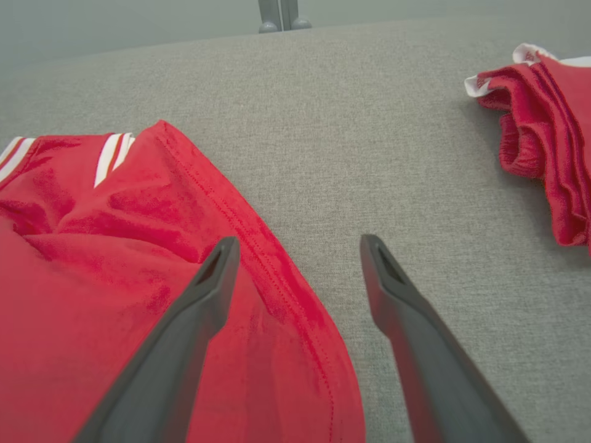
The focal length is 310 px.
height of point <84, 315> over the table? Roughly 3.9 cm.
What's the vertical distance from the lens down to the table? Roughly 18.3 cm.
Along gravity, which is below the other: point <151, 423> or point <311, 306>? Point <311, 306>.
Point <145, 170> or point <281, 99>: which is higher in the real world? Point <145, 170>.
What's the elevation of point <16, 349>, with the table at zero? Roughly 3.8 cm.
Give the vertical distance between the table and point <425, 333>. Roughly 10.6 cm.
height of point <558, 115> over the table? Roughly 4.9 cm.
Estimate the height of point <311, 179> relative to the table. Roughly 0.0 cm.
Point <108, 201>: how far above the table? Roughly 3.7 cm.
